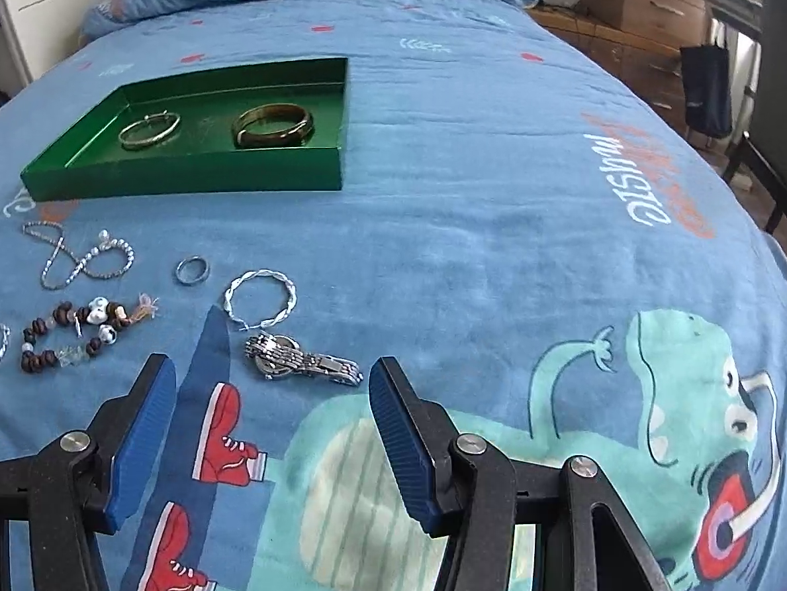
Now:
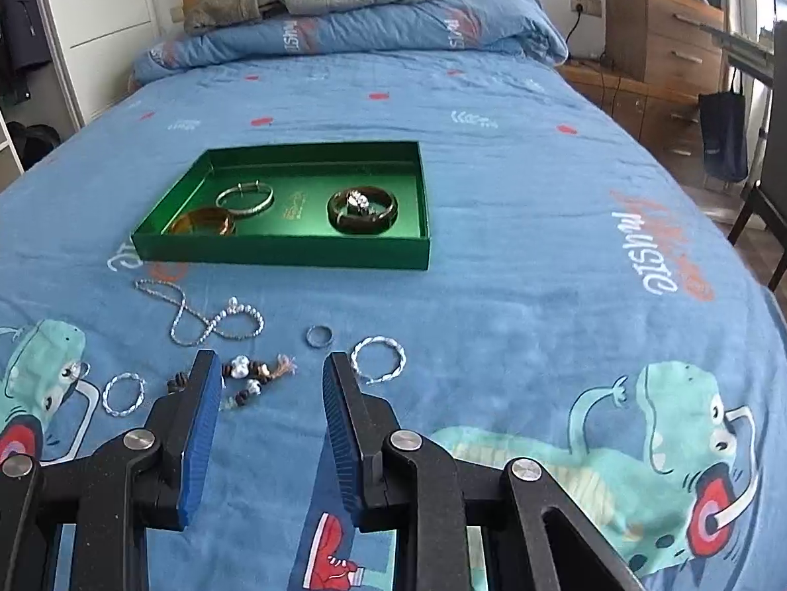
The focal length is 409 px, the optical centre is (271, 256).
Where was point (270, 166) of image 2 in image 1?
[186, 97]
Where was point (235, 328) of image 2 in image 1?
[105, 266]
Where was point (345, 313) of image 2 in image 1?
[230, 242]
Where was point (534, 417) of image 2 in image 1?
[478, 381]
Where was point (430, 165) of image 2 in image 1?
[365, 84]
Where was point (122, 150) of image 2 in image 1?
[51, 100]
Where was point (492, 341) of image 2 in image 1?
[421, 275]
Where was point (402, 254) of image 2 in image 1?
[308, 170]
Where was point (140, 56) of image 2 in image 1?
[89, 12]
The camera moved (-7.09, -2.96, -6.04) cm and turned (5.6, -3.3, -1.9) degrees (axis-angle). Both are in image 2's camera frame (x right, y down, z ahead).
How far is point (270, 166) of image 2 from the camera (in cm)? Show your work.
Match in image 1: (186, 97)
Lens distortion: too large to triangulate
Estimated depth ~ 56.0 cm
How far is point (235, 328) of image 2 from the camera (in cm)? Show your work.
Match in image 1: (105, 266)
Lens distortion: too large to triangulate
Estimated depth ~ 33.1 cm
